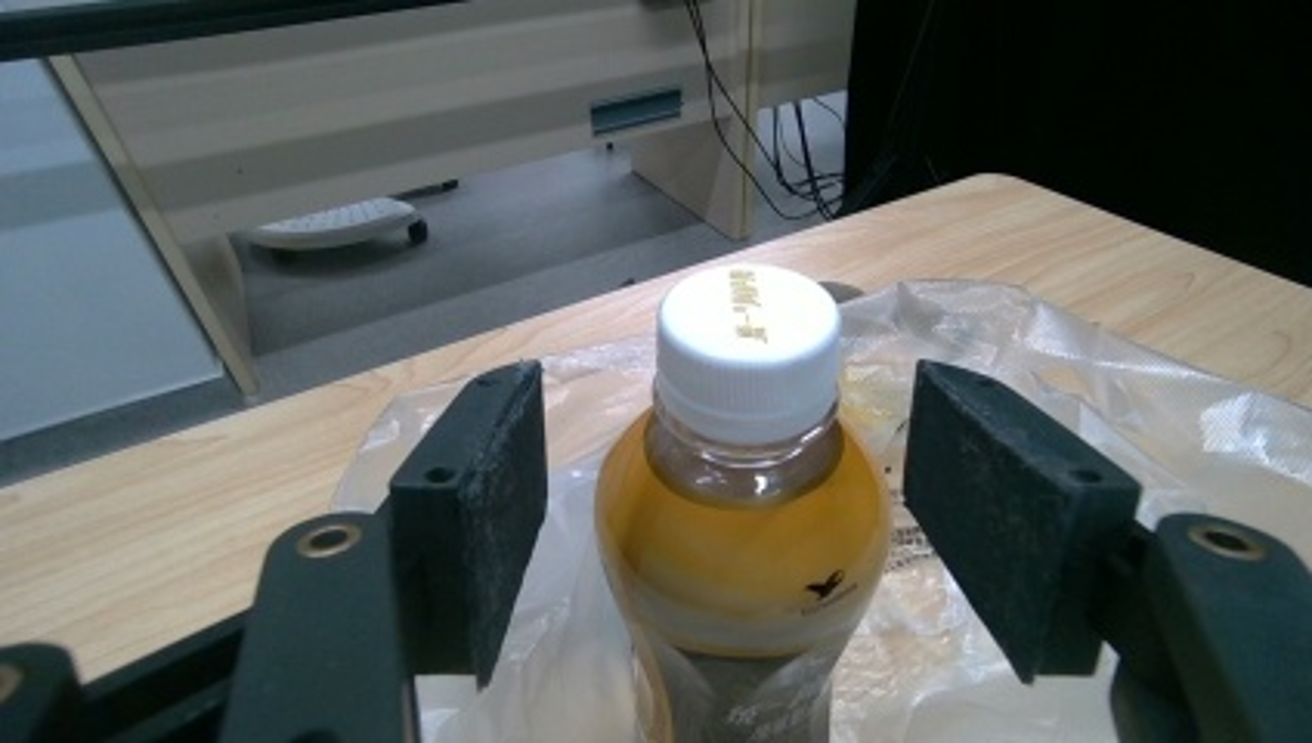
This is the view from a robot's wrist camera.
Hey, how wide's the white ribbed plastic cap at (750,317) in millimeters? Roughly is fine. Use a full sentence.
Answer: A grasp on the white ribbed plastic cap at (750,317) requires a jaw opening of about 27 millimetres.
